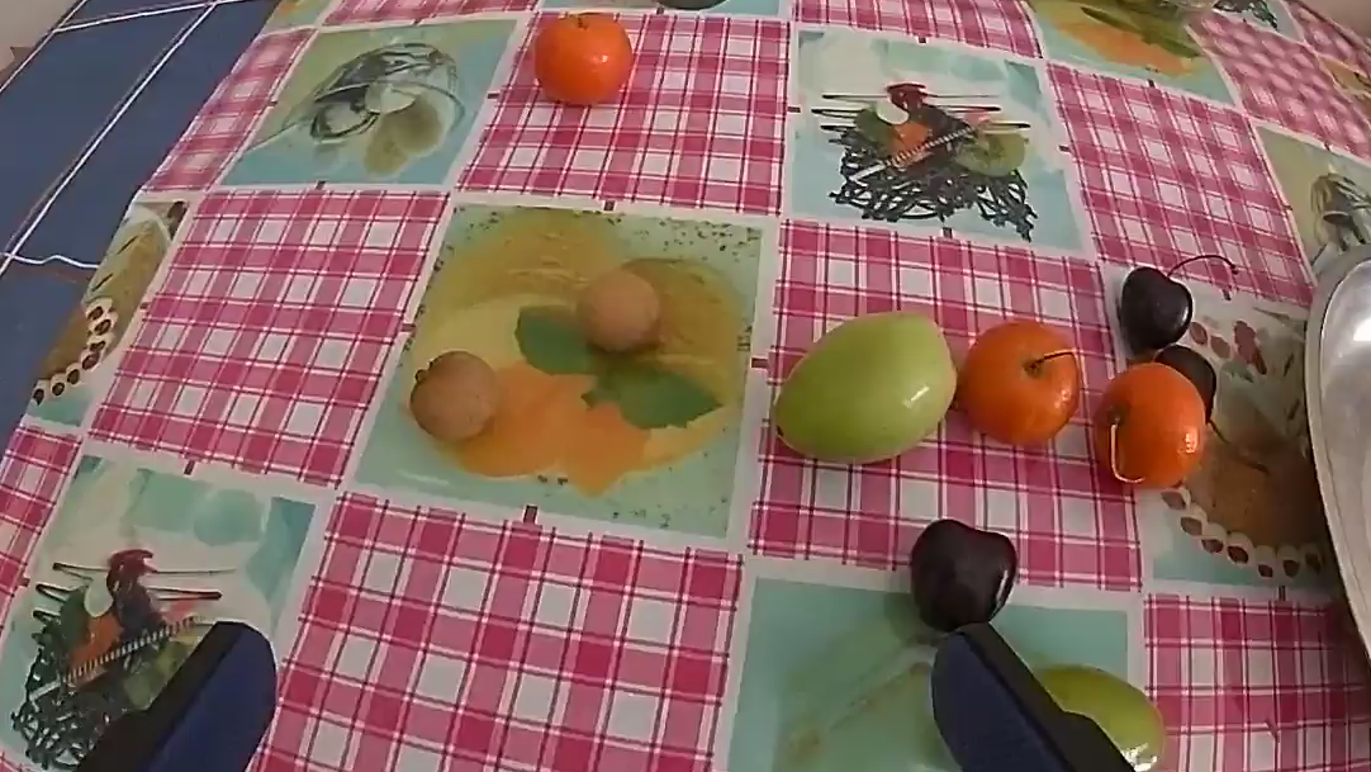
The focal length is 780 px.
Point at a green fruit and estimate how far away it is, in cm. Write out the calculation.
Position in the image: (873, 386)
Edges: (851, 320), (874, 459)
Span in the image = √((874 − 851)² + (459 − 320)²) = 141 px
Actual span ≈ 3.8 cm
Distance from the camera = focal length × actual span ÷ span in the image = 780 × 3.8 ÷ 141 = 21.0 cm
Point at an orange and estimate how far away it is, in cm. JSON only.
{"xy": [586, 47], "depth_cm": 28.1}
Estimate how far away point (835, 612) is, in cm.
19.6
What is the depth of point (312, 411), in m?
0.246
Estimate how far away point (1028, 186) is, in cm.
26.3
